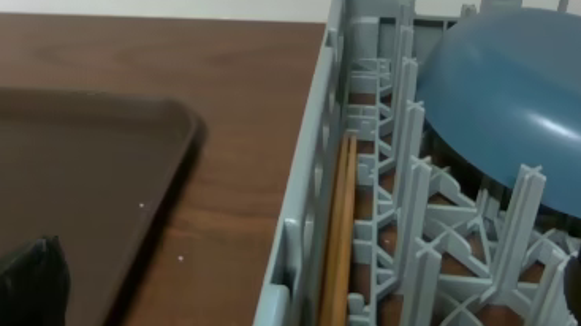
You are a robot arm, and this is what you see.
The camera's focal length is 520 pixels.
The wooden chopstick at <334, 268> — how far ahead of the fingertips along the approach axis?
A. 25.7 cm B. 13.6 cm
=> B. 13.6 cm
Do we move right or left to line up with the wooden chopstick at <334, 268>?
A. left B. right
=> B. right
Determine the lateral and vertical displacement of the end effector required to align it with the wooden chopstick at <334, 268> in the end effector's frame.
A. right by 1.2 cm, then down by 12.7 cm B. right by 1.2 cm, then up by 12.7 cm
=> A. right by 1.2 cm, then down by 12.7 cm
